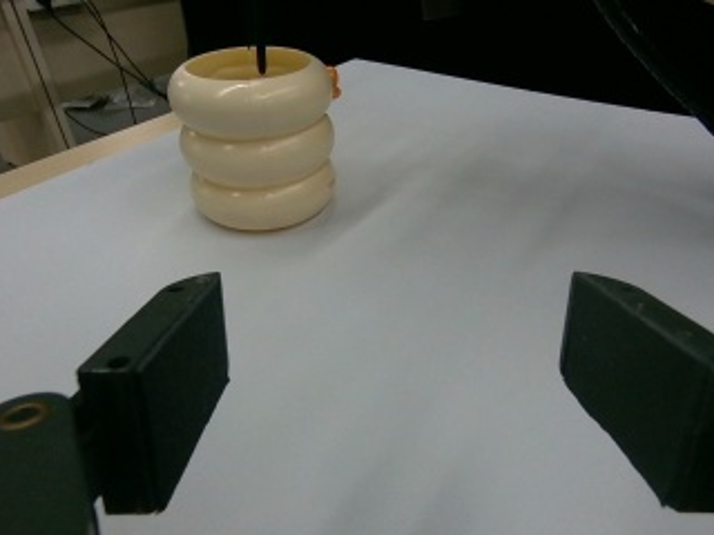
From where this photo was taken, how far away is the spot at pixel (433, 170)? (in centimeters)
About 40.8 centimeters.
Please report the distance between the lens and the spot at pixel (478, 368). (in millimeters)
About 239 millimeters.
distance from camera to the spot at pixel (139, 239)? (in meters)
About 0.325 meters.
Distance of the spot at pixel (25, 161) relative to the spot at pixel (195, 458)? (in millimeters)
About 1698 millimeters.
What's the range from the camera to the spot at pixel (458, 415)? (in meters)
About 0.217 meters.
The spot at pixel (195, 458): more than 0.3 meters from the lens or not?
No.
